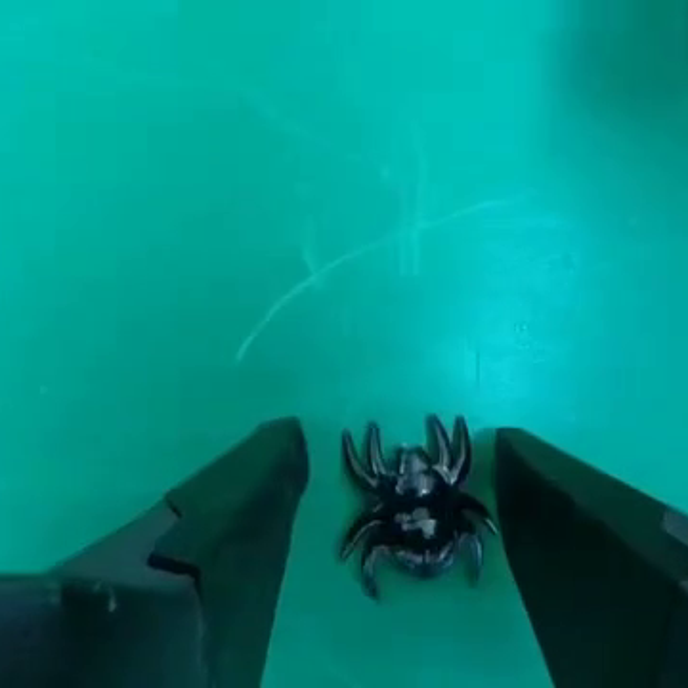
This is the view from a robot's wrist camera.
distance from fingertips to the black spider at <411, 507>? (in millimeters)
12
